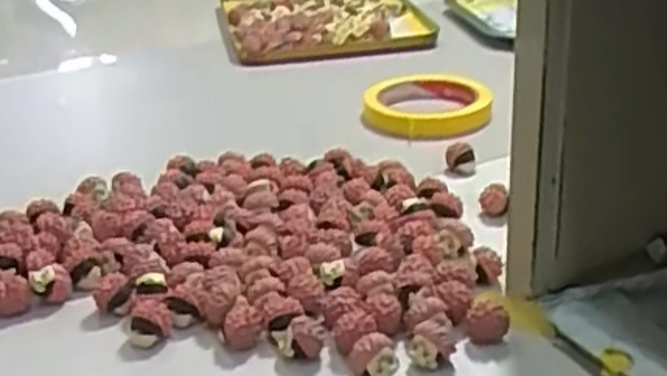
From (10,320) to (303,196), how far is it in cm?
17.8

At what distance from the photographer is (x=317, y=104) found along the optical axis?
841 mm

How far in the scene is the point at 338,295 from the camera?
435 mm

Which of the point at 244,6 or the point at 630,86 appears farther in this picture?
the point at 244,6

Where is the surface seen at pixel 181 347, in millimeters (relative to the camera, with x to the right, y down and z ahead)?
(-73, 76, 428)

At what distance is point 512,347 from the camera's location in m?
0.420

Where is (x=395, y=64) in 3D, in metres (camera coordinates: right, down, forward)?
(0.057, -0.114, 0.826)

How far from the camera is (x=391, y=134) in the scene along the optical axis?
2.066ft

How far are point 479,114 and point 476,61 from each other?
233 millimetres

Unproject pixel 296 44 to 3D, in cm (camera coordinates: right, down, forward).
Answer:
(-3.4, -13.1, 81.6)

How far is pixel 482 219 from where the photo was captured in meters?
0.534

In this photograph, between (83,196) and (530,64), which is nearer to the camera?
(530,64)

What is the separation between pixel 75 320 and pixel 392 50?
1.505 ft

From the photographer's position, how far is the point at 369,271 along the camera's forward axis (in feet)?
1.479

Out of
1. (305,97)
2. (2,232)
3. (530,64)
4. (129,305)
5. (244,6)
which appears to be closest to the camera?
(530,64)

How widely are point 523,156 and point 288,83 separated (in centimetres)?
42.5

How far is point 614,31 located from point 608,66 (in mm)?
17

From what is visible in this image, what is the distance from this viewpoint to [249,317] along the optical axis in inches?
16.57

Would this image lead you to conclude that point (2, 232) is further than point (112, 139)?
No

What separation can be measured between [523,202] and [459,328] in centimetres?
6.7

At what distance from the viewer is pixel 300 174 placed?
0.554 meters

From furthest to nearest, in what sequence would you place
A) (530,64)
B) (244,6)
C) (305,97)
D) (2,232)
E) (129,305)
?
(244,6)
(305,97)
(2,232)
(129,305)
(530,64)

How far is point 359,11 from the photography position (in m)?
0.915
